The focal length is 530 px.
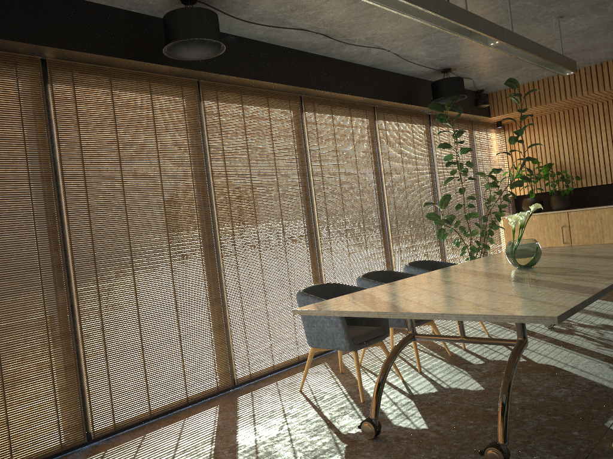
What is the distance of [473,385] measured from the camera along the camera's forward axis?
4.51 metres

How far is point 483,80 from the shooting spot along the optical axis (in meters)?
8.42

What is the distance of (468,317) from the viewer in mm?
2865

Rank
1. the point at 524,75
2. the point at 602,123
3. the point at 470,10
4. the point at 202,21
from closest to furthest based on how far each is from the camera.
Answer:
the point at 202,21
the point at 470,10
the point at 524,75
the point at 602,123

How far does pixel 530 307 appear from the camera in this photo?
2.85 metres

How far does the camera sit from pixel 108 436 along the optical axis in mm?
4304

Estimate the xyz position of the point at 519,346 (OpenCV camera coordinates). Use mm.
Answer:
(1336, 735, 3334)

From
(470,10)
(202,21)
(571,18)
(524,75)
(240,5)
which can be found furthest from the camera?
(524,75)

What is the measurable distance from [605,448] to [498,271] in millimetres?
1752

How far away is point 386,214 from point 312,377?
2.85 meters

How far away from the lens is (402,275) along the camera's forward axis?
5783mm

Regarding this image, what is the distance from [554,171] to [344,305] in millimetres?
7714

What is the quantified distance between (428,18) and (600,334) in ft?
12.8

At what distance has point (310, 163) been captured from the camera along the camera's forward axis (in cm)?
630

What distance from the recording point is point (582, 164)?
9.54 meters

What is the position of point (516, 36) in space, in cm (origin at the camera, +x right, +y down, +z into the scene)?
(190, -175, 479)

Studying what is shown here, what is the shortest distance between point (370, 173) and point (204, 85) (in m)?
2.74

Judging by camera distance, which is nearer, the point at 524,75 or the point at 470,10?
the point at 470,10

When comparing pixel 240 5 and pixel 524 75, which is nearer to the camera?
pixel 240 5

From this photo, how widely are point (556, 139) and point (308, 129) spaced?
5781 millimetres

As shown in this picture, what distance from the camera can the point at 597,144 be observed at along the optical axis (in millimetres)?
9523

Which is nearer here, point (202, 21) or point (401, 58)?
point (202, 21)

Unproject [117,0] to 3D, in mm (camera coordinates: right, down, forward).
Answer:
(-1516, -1842, 4260)
